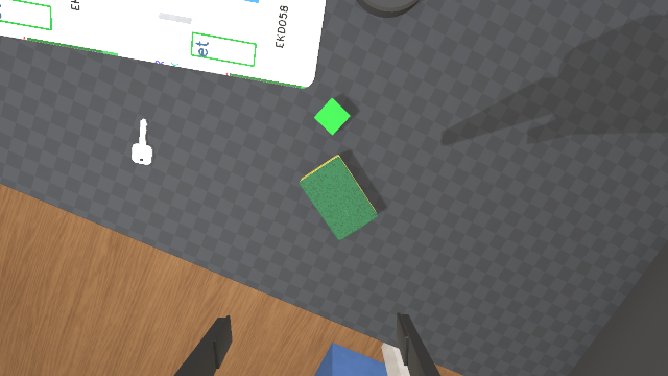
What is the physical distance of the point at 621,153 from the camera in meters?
0.386

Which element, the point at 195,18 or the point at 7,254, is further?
the point at 7,254

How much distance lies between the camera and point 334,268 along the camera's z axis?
41.3 cm

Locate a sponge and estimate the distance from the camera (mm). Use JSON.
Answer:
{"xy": [338, 197], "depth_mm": 365}

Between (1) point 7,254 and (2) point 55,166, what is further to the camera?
(1) point 7,254

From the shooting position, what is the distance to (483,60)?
0.361m

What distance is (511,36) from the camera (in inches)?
14.00

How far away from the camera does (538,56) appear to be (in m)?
0.361

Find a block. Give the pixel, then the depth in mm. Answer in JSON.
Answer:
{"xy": [332, 116], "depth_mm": 348}

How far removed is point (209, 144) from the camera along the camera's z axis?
37.6cm

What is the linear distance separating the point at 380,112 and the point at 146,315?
5.172 ft

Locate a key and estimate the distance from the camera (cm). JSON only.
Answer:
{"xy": [142, 146], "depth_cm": 37.2}

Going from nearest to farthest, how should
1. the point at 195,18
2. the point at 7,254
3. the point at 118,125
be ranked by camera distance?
1. the point at 195,18
2. the point at 118,125
3. the point at 7,254

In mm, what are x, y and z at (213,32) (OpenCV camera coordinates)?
(-138, -177, 348)

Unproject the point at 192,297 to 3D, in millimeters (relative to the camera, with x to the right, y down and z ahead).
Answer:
(-657, 506, 1416)

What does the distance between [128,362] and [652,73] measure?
2.033 meters

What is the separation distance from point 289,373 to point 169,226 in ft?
4.629

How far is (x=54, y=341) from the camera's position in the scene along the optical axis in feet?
4.769

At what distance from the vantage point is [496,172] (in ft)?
1.277

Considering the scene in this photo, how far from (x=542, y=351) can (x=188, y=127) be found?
57.8 cm
